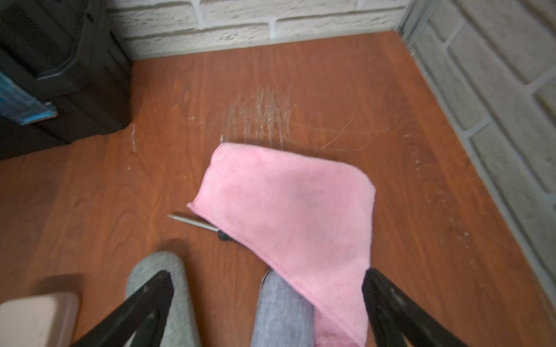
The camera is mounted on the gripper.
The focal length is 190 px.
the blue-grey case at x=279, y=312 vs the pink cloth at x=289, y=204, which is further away The pink cloth.
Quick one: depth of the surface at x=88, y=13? 26.9 centimeters.
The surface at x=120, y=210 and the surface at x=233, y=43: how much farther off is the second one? 13.3 centimeters.
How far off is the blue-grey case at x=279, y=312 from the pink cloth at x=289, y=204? 9.6 centimeters.
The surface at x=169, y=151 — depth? 29.5 centimeters.
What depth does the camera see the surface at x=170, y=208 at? 25.9 centimeters.
